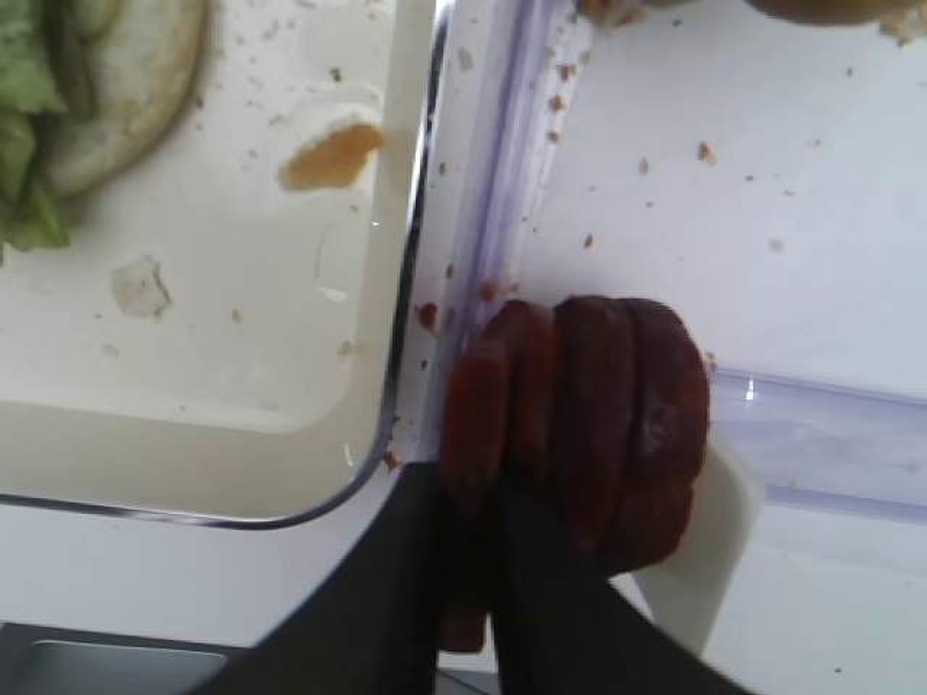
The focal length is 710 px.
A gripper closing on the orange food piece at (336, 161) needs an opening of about 1.0 cm.
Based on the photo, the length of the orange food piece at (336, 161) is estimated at 2.3 cm.
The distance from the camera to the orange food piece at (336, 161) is 14.9 cm.
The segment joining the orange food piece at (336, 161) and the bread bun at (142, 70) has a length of 3.9 cm.
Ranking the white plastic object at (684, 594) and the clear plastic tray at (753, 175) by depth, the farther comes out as the clear plastic tray.
